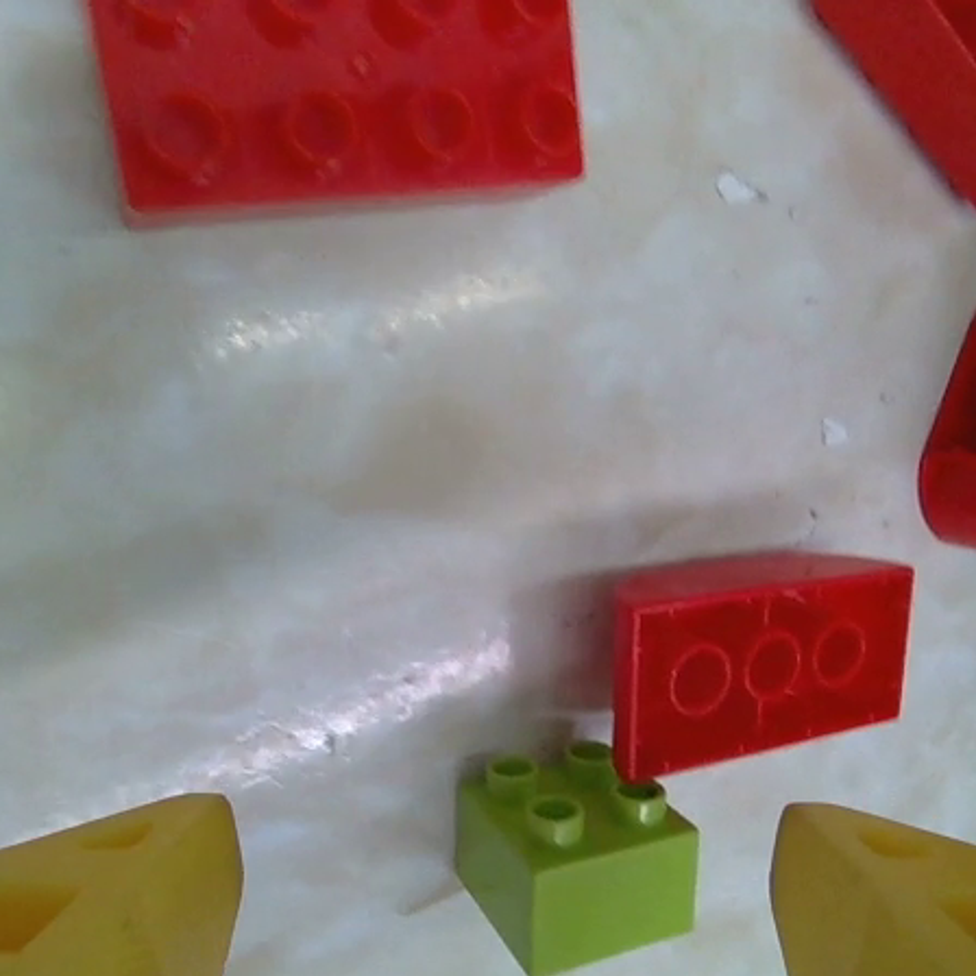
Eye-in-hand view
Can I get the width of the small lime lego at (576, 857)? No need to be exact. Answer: 42 millimetres
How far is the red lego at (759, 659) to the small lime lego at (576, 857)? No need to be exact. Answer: 48 millimetres
